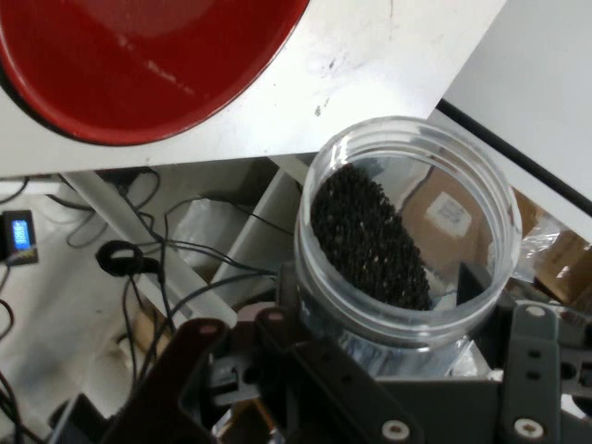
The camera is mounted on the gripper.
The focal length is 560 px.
Which is closer to where the photo was taken from, point (294, 299) or point (338, 407)?

point (338, 407)

What's nearer the camera in this picture, point (576, 90) or point (60, 128)?

point (60, 128)

Next, the distance between point (212, 339) and point (88, 228).

117.7 centimeters

Give the depth of point (88, 228) relative to the camera.

122.7 centimeters

